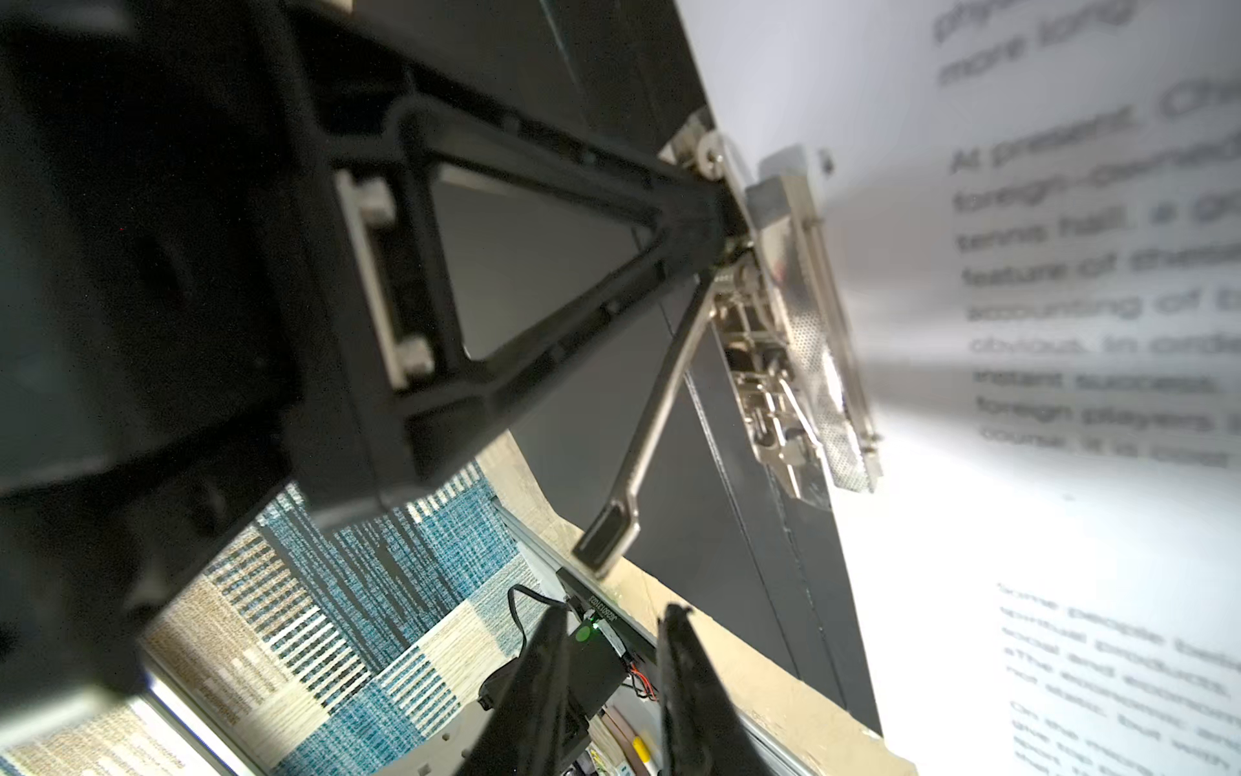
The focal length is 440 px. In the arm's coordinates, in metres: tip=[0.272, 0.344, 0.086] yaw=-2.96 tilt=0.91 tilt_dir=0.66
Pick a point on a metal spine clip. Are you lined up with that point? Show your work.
Metal spine clip: at (799, 322)
Spot straight below the gripper: (784, 453)
Error right in the picture ≈ -0.009 m, ignoring height (the point only appears right of the landing spot because of the viewpoint)
Error up in the picture ≈ 0.039 m
Picture right, in the arm's axes = (cos(yaw), sin(yaw)) = (cos(-2.96), sin(-2.96)) = (-0.984, -0.181)
Picture up, in the arm's axes = (-sin(yaw), cos(yaw)) = (0.181, -0.984)
Move = error right × picture right + error up × picture up = -0.009 × (-0.984, -0.181) + 0.039 × (0.181, -0.984) = (0.016, -0.037) m
New position = tip + move = (0.272, 0.344) + (0.016, -0.037) = (0.288, 0.307) m
Length of the move = √(0.016² + (-0.037)²) = 0.040 m
Lined up (within 0.02 m)? 0.040 ≥ 0.02, so no
